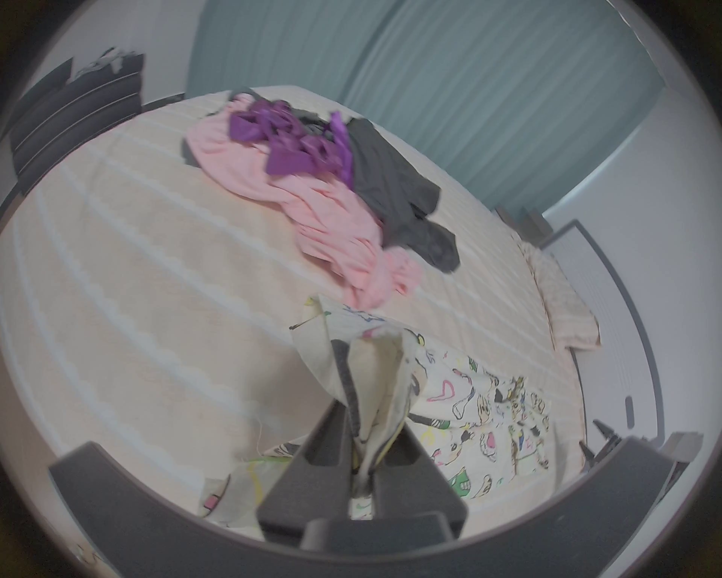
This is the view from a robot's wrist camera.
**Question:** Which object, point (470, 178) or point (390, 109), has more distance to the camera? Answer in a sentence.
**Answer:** Point (470, 178), it's more distant.

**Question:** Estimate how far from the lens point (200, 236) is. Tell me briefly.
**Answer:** About 0.178 m.

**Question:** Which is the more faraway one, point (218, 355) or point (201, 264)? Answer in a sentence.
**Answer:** Point (201, 264) is further away.

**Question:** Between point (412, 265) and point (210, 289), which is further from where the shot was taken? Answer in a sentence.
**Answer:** I'd go with point (412, 265).

